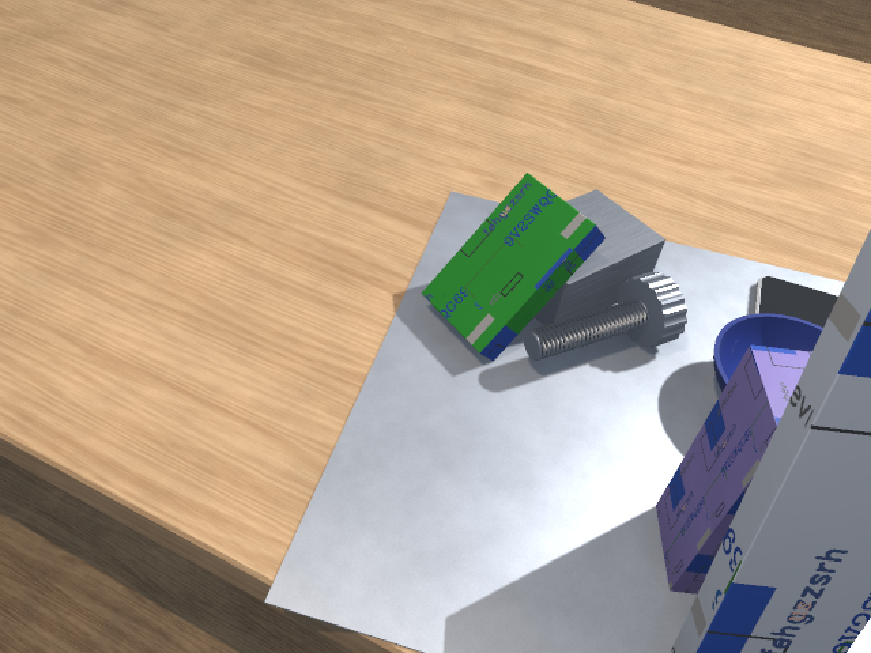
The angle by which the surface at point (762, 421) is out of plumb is 0 degrees.
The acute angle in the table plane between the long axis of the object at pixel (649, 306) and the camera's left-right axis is 26 degrees.
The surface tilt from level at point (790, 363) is 0 degrees.
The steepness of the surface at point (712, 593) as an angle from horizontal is 90 degrees.
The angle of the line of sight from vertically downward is 45 degrees.
